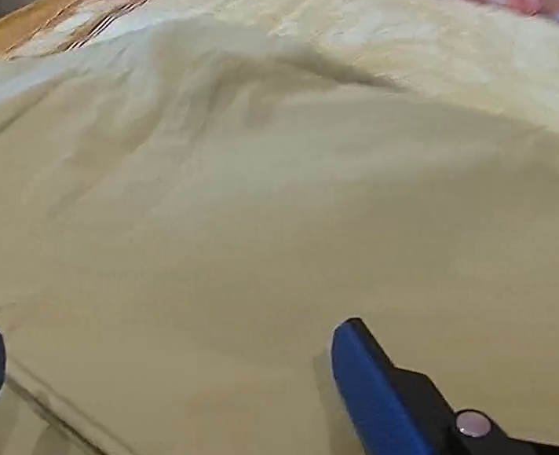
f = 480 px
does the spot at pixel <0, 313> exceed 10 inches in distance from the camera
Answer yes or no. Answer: no
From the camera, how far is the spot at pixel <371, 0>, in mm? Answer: It's roughly 343 millimetres from the lens.
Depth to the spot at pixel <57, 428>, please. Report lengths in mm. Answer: It's 126 millimetres away.
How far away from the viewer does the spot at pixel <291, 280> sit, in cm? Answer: Maybe 15.9 centimetres.
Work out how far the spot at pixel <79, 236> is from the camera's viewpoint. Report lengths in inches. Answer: 7.2 inches.
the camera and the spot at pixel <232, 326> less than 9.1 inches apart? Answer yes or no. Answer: yes
